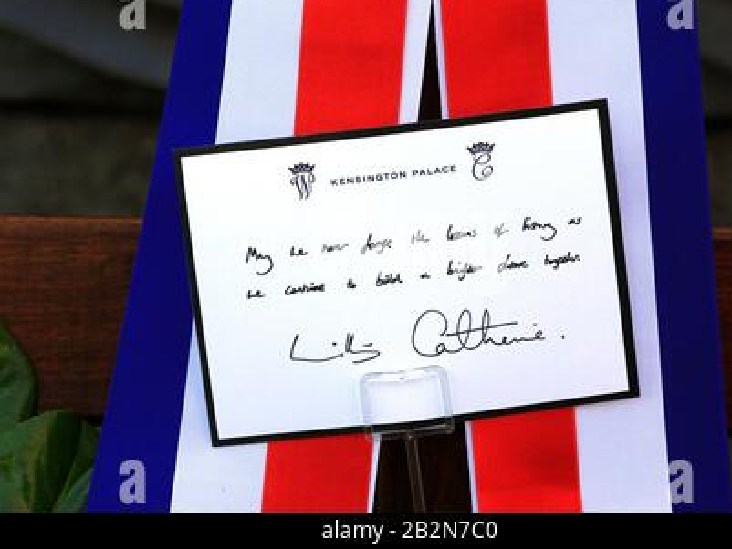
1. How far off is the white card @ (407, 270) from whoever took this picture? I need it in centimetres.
65.2
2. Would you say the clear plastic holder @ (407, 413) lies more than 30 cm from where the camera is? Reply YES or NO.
YES
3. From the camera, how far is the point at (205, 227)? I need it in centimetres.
65.3
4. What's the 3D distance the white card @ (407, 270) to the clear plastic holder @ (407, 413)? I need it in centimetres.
5.1
